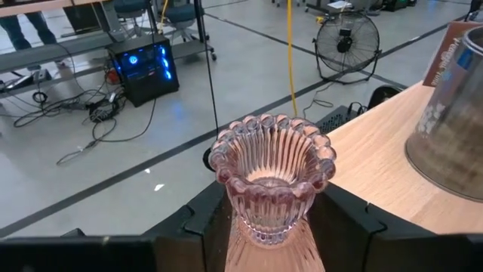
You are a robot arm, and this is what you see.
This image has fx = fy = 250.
Question: how much the gripper must go left-right, up-down and front-back for touching the squat silvery metal cylinder?
[A] right 12.1 centimetres, then up 0.1 centimetres, then forward 5.1 centimetres
[B] left 12.1 centimetres, then up 0.1 centimetres, then forward 5.1 centimetres
Answer: A

